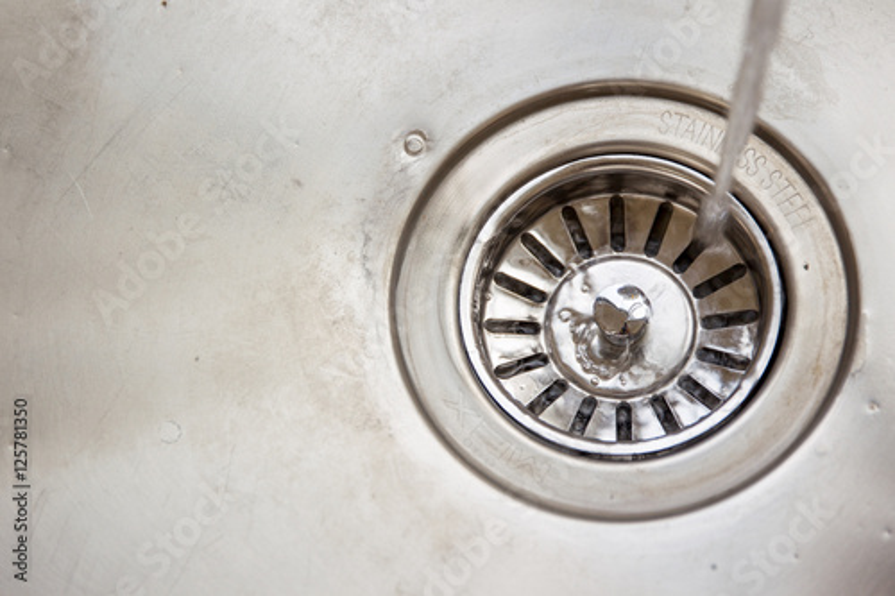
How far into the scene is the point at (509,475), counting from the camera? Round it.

~14 inches

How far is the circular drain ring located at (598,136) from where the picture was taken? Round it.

~15 inches

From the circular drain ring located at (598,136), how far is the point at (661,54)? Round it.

~1 inch

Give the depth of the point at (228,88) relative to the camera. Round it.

~15 inches

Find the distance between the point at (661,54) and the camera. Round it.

~15 inches

